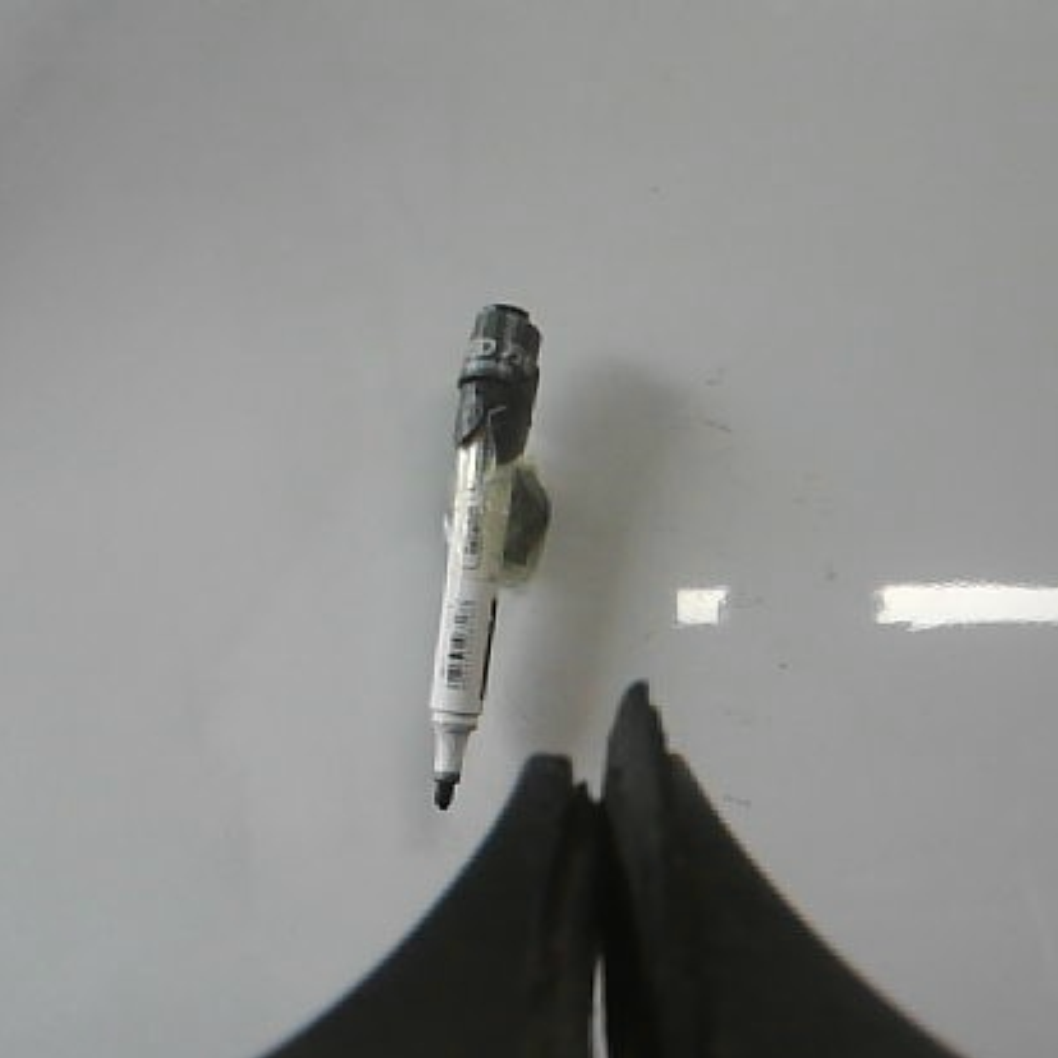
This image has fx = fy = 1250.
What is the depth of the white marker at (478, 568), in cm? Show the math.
Physical size ≈ 13.1 cm
Opposite edges: (456, 782), (506, 306)
Size in the image = √((506 - 456)² + (782 - 306)²) = 479 px
Depth = focal length · physical size / size in the image = 1250 · 13.1 / 479 = 34.2 cm
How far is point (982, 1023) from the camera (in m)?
0.355
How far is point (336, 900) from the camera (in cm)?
35.7
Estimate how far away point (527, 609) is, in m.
0.365
